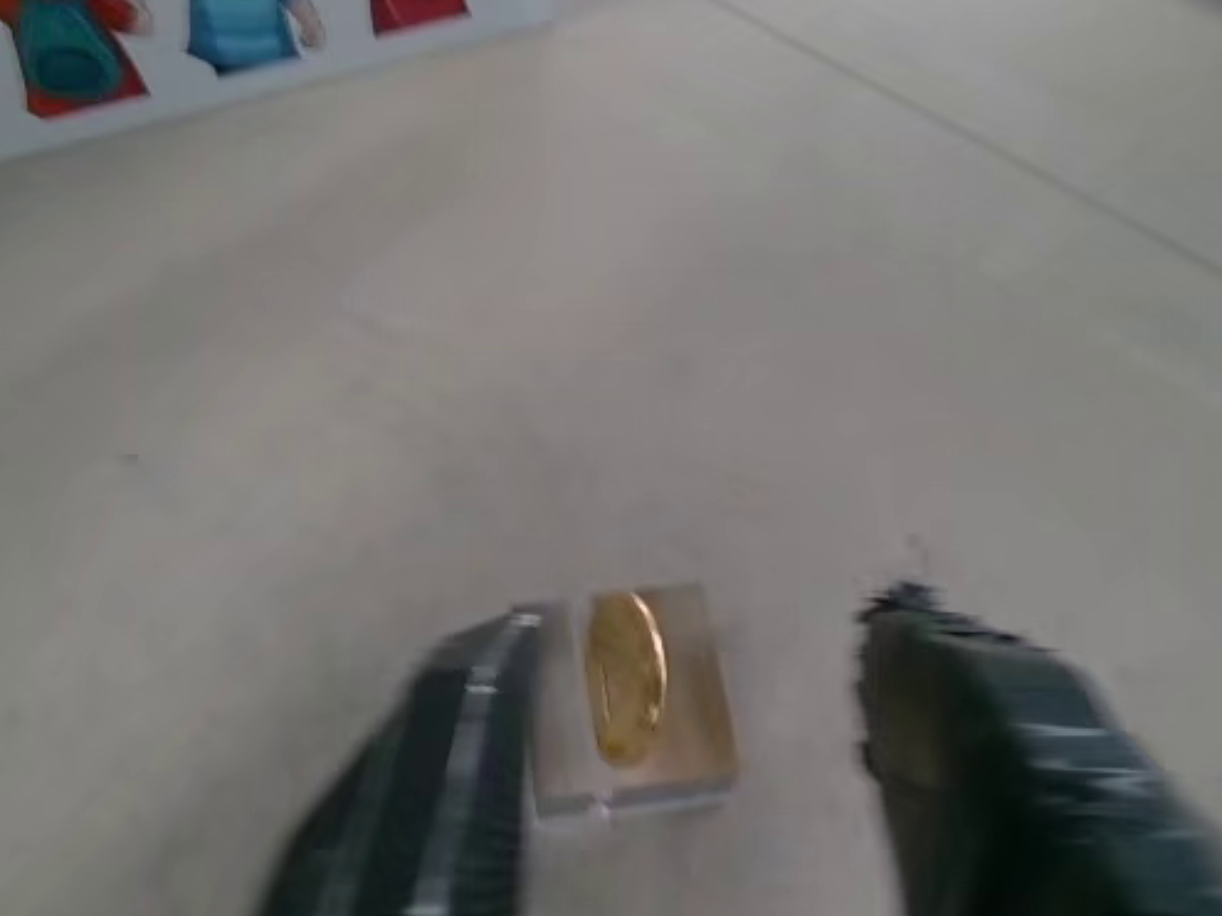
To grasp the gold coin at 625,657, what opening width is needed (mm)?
~12mm
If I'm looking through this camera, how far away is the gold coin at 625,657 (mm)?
~155mm
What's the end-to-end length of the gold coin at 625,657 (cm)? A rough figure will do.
~3cm
